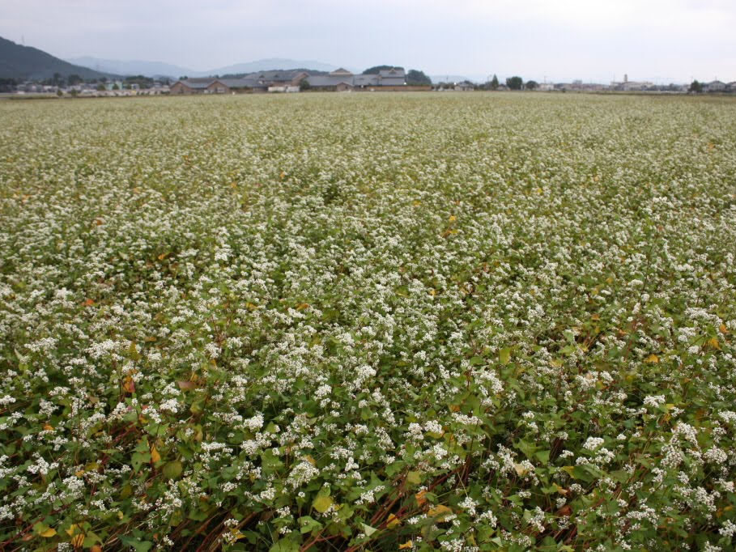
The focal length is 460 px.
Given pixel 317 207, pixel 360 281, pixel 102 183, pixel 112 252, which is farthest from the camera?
pixel 102 183

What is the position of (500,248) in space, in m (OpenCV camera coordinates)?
(2.08, -0.42, 7.17)

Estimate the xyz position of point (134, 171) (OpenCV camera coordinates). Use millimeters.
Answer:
(-6223, -2804, 12583)

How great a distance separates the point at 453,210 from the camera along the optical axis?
9224 millimetres

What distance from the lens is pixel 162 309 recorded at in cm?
569

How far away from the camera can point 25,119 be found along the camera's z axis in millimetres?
26628

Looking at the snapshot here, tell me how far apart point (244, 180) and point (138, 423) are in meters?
8.88

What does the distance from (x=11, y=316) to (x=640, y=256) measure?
7865 millimetres

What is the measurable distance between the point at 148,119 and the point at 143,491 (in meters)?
27.0

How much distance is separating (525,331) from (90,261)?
238 inches

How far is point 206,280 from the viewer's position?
5.70 meters

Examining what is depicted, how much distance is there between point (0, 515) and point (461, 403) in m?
3.15

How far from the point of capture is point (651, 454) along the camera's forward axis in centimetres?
331

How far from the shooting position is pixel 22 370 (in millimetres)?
4005

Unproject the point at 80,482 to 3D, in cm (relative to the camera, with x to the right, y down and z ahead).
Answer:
(-184, 133, 303)

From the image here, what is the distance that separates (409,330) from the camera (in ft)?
15.2

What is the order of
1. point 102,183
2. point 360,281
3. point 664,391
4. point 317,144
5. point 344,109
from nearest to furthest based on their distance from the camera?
point 664,391 < point 360,281 < point 102,183 < point 317,144 < point 344,109

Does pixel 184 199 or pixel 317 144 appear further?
pixel 317 144

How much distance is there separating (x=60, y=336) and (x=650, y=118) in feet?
97.7

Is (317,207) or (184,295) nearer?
(184,295)

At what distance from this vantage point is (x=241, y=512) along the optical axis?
126 inches

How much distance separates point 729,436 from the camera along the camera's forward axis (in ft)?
11.5

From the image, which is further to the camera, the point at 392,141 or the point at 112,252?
the point at 392,141
